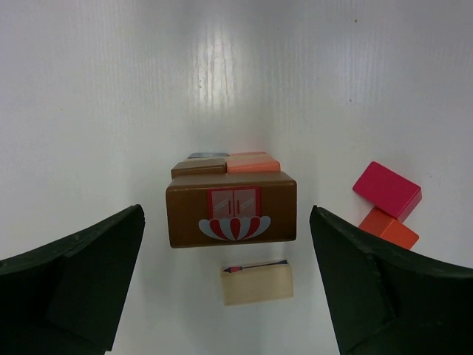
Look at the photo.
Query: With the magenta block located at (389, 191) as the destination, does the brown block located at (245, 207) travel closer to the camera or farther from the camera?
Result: farther
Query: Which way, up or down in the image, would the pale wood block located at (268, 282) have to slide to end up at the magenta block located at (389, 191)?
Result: up
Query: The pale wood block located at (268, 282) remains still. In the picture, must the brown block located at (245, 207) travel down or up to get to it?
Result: down
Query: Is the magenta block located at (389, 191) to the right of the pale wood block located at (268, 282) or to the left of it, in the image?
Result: right
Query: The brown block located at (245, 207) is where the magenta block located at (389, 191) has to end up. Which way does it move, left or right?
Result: left
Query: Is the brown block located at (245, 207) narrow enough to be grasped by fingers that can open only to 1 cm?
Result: no
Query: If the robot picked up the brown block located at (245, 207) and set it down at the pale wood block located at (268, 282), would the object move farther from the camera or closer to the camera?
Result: farther
